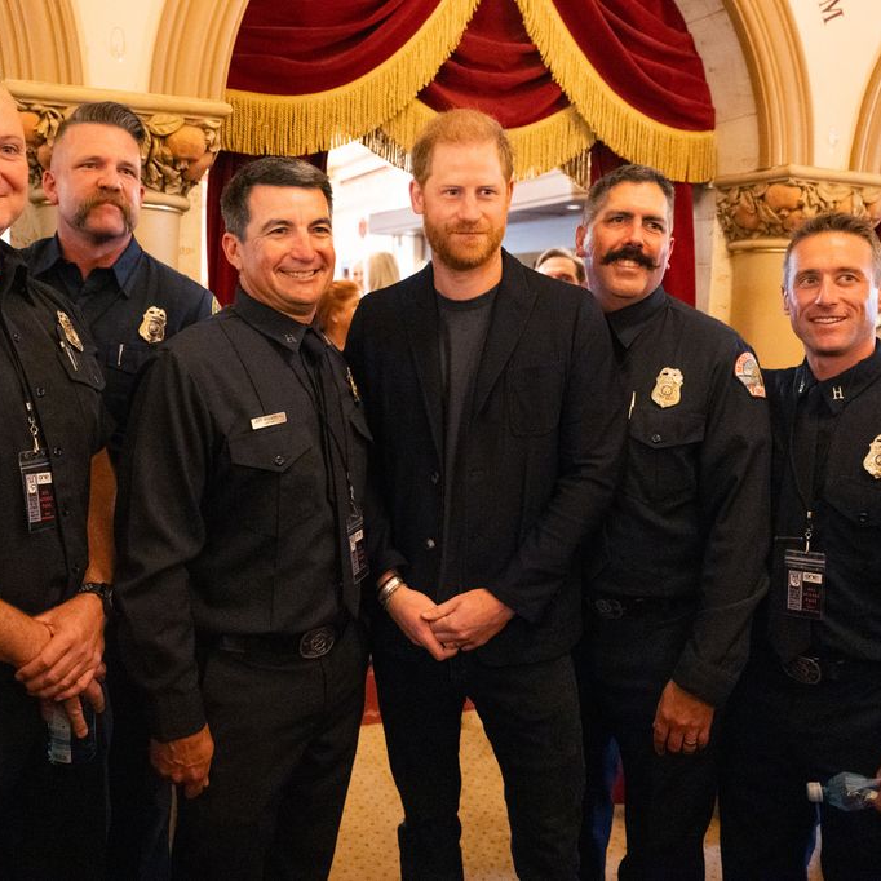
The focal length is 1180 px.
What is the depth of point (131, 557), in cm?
176.8
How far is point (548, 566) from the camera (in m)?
1.92
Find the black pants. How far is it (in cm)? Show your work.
Position in the image: (274, 762)
Opposite edges: (234, 879), (350, 624)
Size in the image = sqrt((350 - 234)**2 + (879 - 624)**2) = 280 px
Real size ~ 43.9 cm
Distance = focal length * real size / size in the image = 1180 * 43.9 / 280 = 185.0 cm
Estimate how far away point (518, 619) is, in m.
1.96
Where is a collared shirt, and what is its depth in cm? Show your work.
Position in the image: (231, 501)
Opposite edges: (176, 735), (275, 311)
Size in the image = sqrt((275 - 176)**2 + (735 - 311)**2) = 435 px
Real size ~ 67.7 cm
Distance = focal length * real size / size in the image = 1180 * 67.7 / 435 = 183.6 cm
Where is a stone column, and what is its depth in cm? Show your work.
Position in the image: (162, 162)
Opposite edges: (5, 85), (195, 185)
Size in the image = sqrt((195 - 5)**2 + (185 - 85)**2) = 215 px
Real size ~ 55.7 cm
Distance = focal length * real size / size in the image = 1180 * 55.7 / 215 = 305.7 cm
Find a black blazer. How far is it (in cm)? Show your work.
Position in the image: (500, 451)
Opposite edges: (504, 253), (508, 662)
Size in the image = sqrt((508 - 504)**2 + (662 - 253)**2) = 409 px
Real size ~ 68.6 cm
Distance = focal length * real size / size in the image = 1180 * 68.6 / 409 = 197.9 cm
